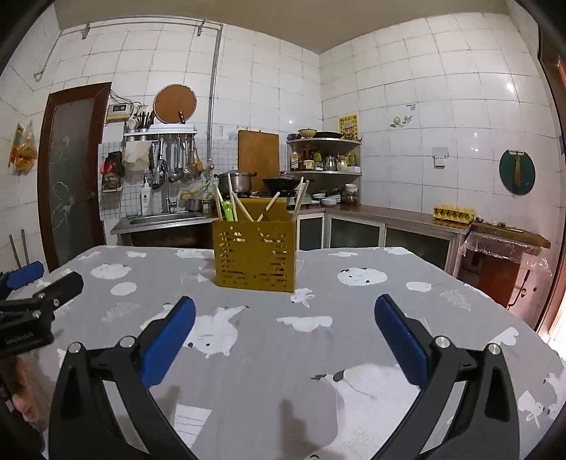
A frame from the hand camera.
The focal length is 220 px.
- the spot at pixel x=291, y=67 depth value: 197.2 centimeters
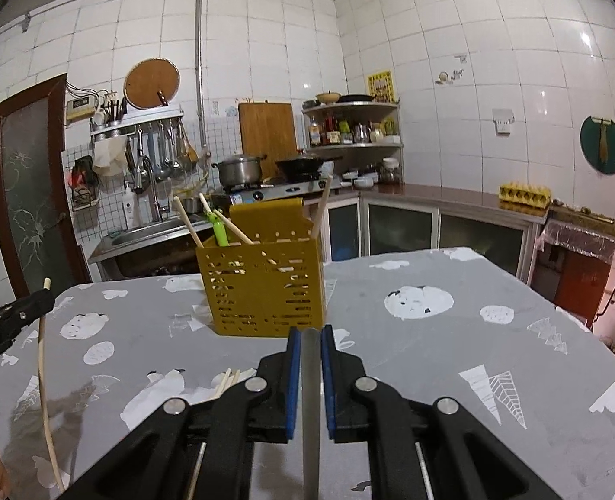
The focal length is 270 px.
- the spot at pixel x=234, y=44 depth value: 147.1 centimeters
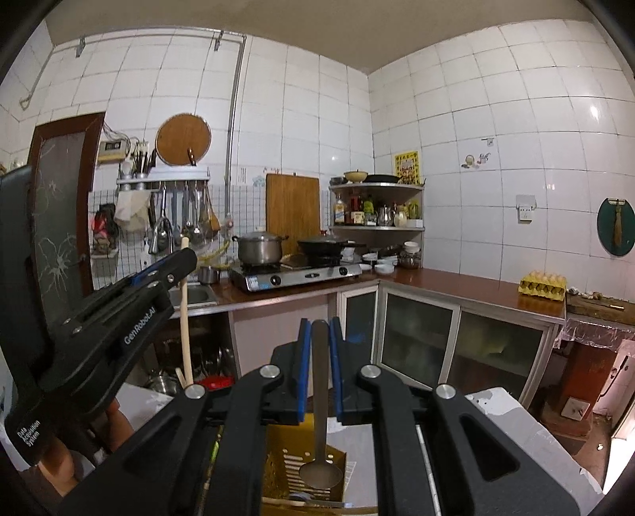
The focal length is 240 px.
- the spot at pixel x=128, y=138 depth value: 102.9 centimeters
